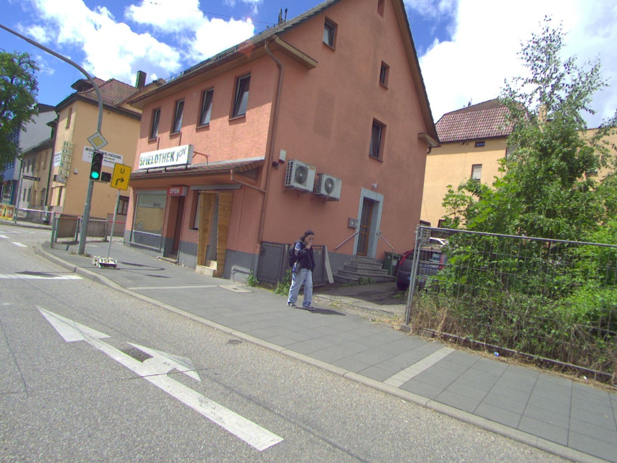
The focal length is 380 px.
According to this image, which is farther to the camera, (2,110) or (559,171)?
(2,110)

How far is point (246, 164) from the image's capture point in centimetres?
1029

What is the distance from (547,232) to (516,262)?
1.39 metres

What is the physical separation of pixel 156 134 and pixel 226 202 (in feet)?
24.2

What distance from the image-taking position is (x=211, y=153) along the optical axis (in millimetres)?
12925

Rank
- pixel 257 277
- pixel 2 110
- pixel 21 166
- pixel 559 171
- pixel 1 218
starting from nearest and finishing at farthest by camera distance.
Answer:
1. pixel 559 171
2. pixel 257 277
3. pixel 1 218
4. pixel 2 110
5. pixel 21 166

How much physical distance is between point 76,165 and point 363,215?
21501 mm

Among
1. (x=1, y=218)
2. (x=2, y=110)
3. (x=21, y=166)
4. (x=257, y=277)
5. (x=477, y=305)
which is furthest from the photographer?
(x=21, y=166)

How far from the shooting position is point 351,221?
13.3 meters

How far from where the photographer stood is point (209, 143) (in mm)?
13091

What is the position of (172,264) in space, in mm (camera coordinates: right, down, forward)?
(-4814, 1127, 13619)

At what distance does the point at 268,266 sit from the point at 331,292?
6.34ft

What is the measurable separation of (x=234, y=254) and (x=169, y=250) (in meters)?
4.57

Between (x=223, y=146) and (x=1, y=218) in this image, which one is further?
(x=1, y=218)

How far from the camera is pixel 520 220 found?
7214 mm

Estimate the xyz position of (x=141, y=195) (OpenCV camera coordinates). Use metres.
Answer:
(-7.31, -1.52, 17.00)

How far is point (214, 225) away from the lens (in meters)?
12.4

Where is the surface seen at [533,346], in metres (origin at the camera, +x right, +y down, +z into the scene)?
(3.69, 1.82, 6.08)

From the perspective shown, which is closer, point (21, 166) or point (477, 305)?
point (477, 305)

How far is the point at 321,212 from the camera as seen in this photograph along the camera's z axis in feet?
40.5

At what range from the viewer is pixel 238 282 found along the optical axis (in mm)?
10912

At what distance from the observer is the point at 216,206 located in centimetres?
1238

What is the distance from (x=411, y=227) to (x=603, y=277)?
9912 mm
